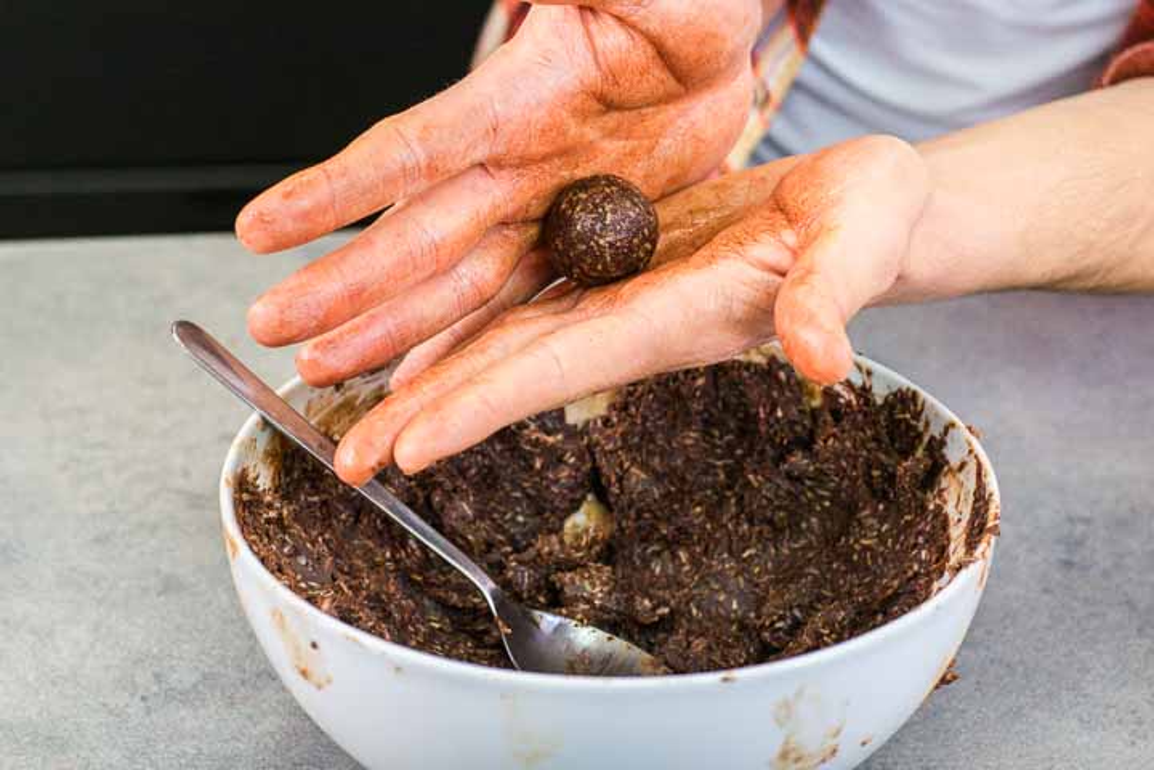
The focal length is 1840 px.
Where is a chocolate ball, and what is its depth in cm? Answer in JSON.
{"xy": [600, 230], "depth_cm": 56.7}
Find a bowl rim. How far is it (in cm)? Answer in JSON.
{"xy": [605, 682], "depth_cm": 45.1}
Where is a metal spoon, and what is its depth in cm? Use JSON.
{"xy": [513, 620], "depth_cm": 54.6}
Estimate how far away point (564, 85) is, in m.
0.58
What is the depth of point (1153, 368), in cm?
72.6
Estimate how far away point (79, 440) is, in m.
0.67
